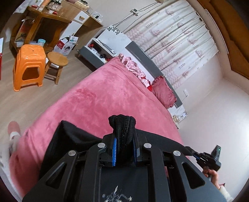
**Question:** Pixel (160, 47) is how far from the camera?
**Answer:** approximately 1.504 meters

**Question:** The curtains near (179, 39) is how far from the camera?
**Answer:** approximately 1.360 meters

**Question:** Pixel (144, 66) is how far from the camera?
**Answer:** approximately 1.684 meters

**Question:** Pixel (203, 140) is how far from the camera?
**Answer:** approximately 1.423 meters

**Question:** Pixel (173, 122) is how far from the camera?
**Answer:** approximately 1.634 meters

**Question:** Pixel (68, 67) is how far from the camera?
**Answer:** approximately 1.042 meters

